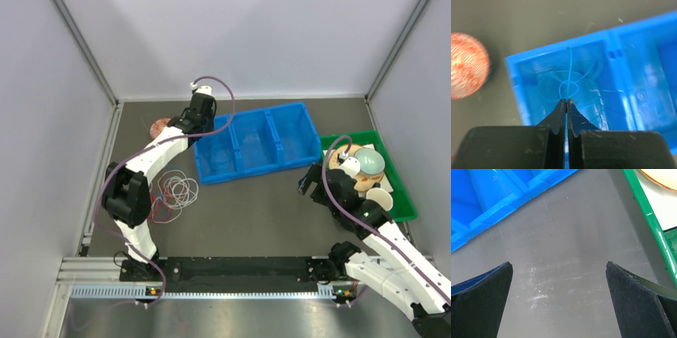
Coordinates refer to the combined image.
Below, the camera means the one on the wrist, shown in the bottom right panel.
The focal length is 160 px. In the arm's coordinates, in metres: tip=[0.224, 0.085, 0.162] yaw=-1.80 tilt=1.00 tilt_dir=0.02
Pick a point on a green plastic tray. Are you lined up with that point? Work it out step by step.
Green plastic tray: pixel (647, 214)
Spot straight below the gripper: (589, 260)
Gap right in the picture ≈ 0.089 m
Gap up in the picture ≈ 0.063 m
Picture right, in the arm's axes = (cos(yaw), sin(yaw)) = (cos(-1.80), sin(-1.80)) = (-0.227, -0.974)
Picture up, in the arm's axes = (-sin(yaw), cos(yaw)) = (0.974, -0.227)
Move = gap right × picture right + gap up × picture up = 0.089 × (-0.227, -0.974) + 0.063 × (0.974, -0.227) = (0.041, -0.101) m
New position = tip + move = (0.224, 0.085) + (0.041, -0.101) = (0.265, -0.016) m
Distance to move = √(0.041² + (-0.101)²) = 0.109 m
Lined up (within 0.02 m)? 0.109 ≥ 0.02, so no
